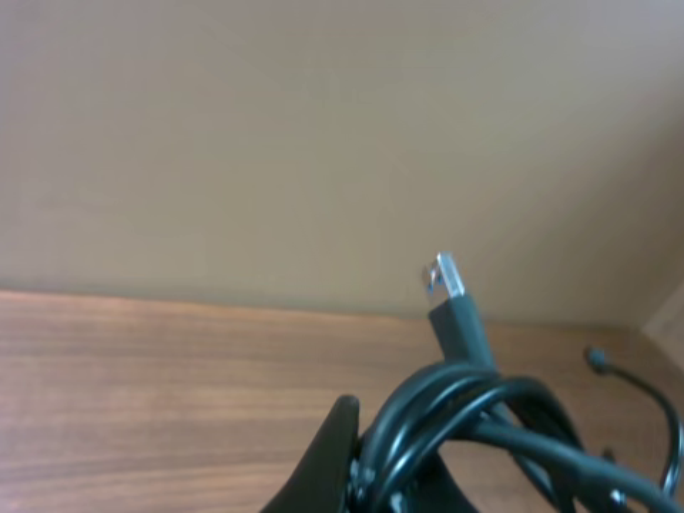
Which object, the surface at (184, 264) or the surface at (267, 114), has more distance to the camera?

the surface at (184, 264)

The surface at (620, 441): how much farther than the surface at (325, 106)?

9.4 centimeters

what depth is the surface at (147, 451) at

44.9 centimeters

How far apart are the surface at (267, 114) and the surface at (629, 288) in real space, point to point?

70.6 centimeters

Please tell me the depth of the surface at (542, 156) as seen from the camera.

60.7 centimeters

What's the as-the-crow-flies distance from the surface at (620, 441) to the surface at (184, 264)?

64.1 centimeters

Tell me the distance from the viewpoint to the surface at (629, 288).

80.4 centimeters

